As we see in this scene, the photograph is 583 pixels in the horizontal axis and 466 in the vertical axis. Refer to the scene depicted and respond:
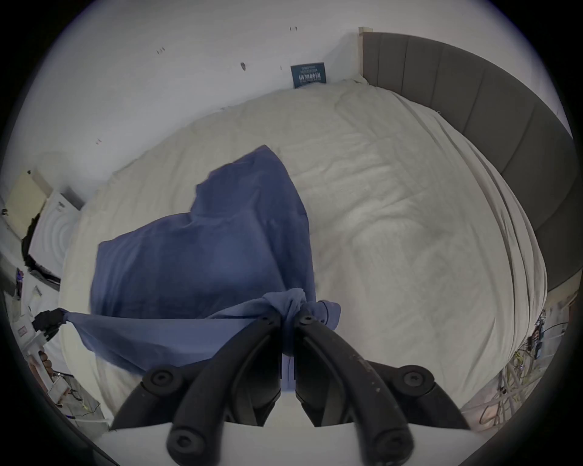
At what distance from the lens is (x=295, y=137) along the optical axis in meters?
0.36

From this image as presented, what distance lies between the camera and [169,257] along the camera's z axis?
0.24m

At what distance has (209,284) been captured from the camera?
217mm

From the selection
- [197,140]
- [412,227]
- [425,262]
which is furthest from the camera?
[197,140]

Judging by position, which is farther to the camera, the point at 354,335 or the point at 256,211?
the point at 256,211

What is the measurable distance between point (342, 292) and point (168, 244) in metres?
0.29

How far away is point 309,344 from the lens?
6.9cm

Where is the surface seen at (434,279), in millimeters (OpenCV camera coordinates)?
(200, 64, 180)

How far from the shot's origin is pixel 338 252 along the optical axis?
22.3 centimetres

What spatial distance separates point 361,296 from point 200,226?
26.1 centimetres

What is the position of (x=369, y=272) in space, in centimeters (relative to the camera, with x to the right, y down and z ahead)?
(10.0, 5.0, 20.5)

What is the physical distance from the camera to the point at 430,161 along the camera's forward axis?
0.26m

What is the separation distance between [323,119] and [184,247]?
0.44 meters

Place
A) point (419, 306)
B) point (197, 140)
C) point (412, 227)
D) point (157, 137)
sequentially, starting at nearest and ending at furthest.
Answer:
point (419, 306), point (412, 227), point (197, 140), point (157, 137)

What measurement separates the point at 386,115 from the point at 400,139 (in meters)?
0.13

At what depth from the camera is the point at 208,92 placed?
0.60m

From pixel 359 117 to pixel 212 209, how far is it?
0.43m

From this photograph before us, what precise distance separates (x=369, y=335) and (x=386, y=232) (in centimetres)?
14.2

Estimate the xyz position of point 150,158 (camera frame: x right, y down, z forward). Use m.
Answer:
(-0.611, -0.323, 0.533)

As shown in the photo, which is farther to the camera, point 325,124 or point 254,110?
point 254,110

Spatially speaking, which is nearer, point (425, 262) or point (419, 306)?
point (419, 306)

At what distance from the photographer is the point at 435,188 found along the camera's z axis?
0.24 m

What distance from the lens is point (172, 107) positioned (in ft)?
1.92
